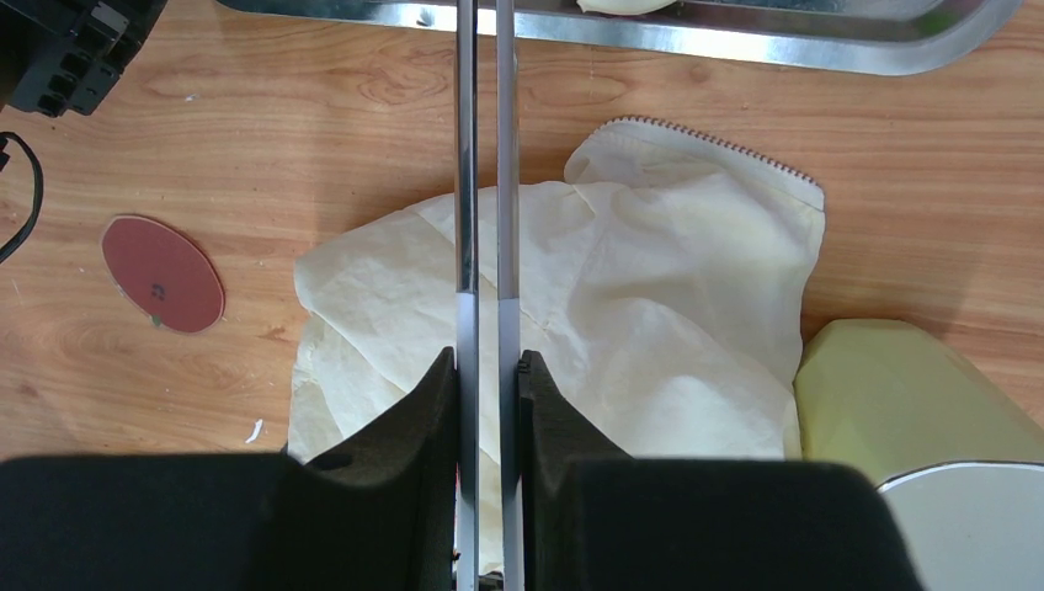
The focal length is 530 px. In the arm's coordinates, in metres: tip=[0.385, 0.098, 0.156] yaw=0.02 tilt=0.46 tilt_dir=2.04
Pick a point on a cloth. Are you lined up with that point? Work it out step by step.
Cloth: pixel (672, 239)
Going straight down, the gripper lands at: (535, 274)
Offset right in the image ≈ 0.052 m
Offset up in the image ≈ 0.005 m
Image right, in the arm's axes = (cos(yaw), sin(yaw)) = (cos(0.02), sin(0.02)) = (1.000, 0.020)
Image up, in the arm's axes = (-sin(yaw), cos(yaw)) = (-0.020, 1.000)
Move = offset right × image right + offset up × image up = 0.052 × (1.000, 0.020) + 0.005 × (-0.020, 1.000) = (0.052, 0.006) m
Goal = tip + move = (0.385, 0.098) + (0.052, 0.006) = (0.437, 0.104) m
Distance to move = √(0.052² + 0.006²) = 0.052 m
Lined up (within 0.02 m)? 0.052 ≥ 0.02, so no
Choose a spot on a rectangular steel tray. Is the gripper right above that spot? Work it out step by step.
Rectangular steel tray: pixel (889, 37)
Going straight down, the gripper lands at: (535, 274)
Offset right in the image ≈ 0.128 m
Offset up in the image ≈ 0.083 m
Image right, in the arm's axes = (cos(yaw), sin(yaw)) = (cos(0.02), sin(0.02)) = (1.000, 0.020)
Image up, in the arm's axes = (-sin(yaw), cos(yaw)) = (-0.020, 1.000)
Move = offset right × image right + offset up × image up = 0.128 × (1.000, 0.020) + 0.083 × (-0.020, 1.000) = (0.126, 0.086) m
Goal = tip + move = (0.385, 0.098) + (0.126, 0.086) = (0.511, 0.184) m
Distance to move = √(0.126² + 0.086²) = 0.153 m
Lined up (within 0.02 m)? 0.153 ≥ 0.02, so no
